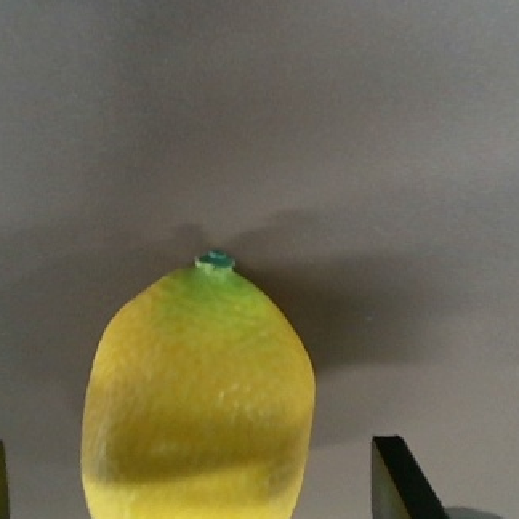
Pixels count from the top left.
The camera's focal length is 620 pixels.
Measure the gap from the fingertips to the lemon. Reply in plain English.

28mm in a straight line.

